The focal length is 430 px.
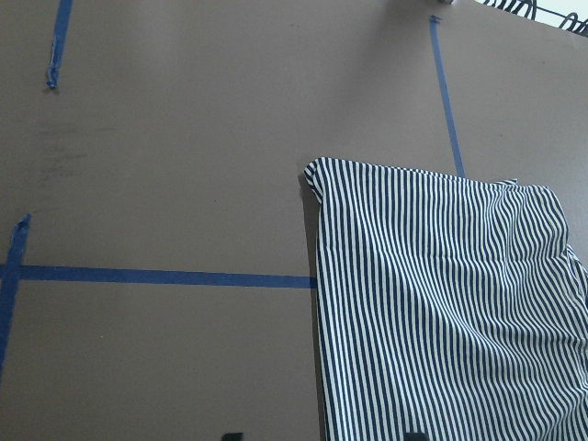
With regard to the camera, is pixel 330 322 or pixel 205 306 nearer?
pixel 205 306

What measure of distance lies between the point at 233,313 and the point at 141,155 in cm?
14.8

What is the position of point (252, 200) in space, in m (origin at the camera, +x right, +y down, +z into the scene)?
(-0.036, -0.019, 0.366)

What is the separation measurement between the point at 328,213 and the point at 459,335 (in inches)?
6.25

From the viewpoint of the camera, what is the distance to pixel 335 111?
1.413 ft

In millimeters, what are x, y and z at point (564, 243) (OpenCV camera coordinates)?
(295, 22, 466)

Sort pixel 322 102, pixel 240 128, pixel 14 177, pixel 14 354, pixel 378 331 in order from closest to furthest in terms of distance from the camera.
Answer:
pixel 14 354 < pixel 14 177 < pixel 378 331 < pixel 240 128 < pixel 322 102

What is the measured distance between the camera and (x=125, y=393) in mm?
285

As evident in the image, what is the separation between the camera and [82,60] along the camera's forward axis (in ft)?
1.172

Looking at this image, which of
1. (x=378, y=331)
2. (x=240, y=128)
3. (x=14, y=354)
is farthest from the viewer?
(x=240, y=128)

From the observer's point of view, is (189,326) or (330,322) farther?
(330,322)

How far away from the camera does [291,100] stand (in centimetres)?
41.7

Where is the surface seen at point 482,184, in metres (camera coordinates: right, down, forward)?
(0.198, -0.041, 0.450)

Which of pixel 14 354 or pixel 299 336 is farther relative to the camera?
pixel 299 336

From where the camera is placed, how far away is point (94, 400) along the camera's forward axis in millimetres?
278

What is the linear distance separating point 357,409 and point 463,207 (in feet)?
0.743

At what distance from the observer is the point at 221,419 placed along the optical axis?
299mm

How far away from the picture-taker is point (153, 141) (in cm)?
35.4

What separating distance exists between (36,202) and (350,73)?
322 mm

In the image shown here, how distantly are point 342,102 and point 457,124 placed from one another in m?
0.143

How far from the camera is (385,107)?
0.456 meters

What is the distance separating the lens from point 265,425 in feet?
1.008

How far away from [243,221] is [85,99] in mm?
162
